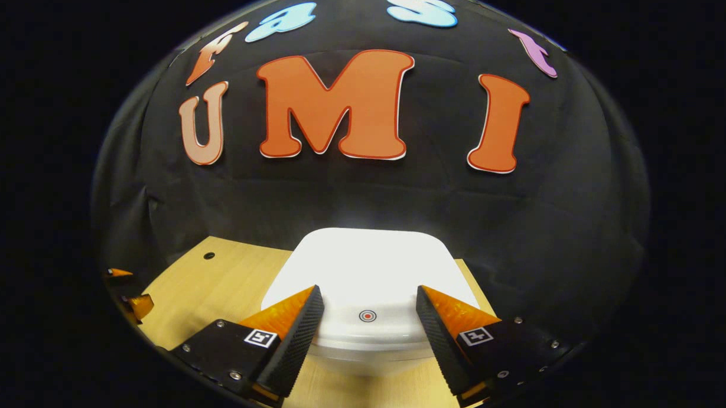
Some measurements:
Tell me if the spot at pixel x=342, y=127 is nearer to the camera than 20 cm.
no
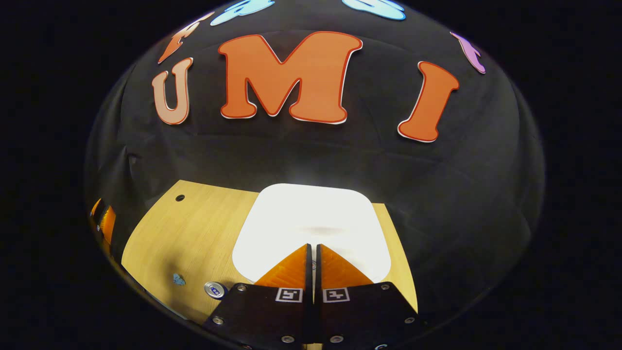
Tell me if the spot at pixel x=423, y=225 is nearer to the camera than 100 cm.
yes
